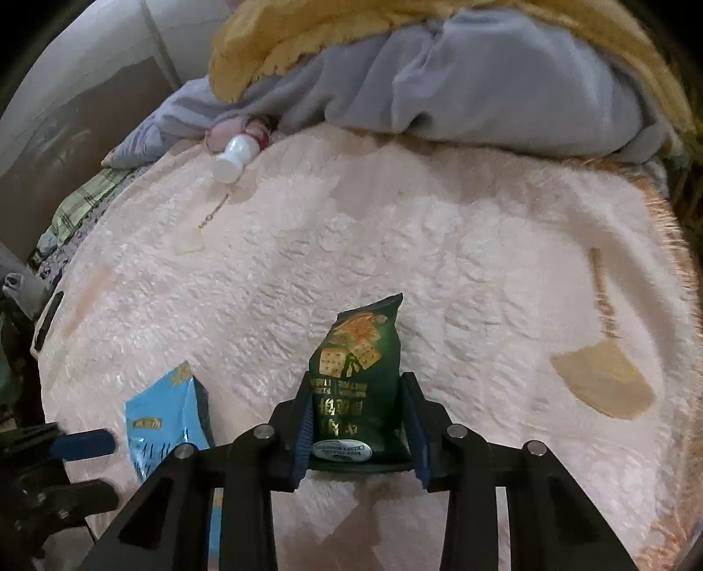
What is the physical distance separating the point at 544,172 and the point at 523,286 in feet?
0.339

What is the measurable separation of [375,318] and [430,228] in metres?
0.089

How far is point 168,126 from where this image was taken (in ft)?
1.502

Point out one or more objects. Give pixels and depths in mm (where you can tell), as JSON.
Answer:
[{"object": "white bottle", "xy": [235, 158], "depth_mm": 268}, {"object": "green snack packet", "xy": [360, 374], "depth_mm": 105}, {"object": "grey bedding", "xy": [483, 88]}]

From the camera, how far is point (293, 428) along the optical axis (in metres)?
0.081

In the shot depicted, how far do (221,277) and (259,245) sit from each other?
0.143 feet

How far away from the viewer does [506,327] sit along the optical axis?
123 mm

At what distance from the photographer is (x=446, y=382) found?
0.393ft

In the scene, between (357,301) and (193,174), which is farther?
(193,174)

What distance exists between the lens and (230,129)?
0.332 meters

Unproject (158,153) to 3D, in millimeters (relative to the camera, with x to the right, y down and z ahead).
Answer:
(-630, -508, 590)

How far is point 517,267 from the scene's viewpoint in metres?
0.137

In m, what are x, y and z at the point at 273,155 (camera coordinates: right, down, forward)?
(-0.100, -0.195, 0.289)

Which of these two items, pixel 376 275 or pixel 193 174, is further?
pixel 193 174

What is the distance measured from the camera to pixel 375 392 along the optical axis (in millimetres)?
104

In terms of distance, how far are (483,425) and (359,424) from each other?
0.056 m

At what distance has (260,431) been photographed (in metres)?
0.076

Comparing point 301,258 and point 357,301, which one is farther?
point 301,258
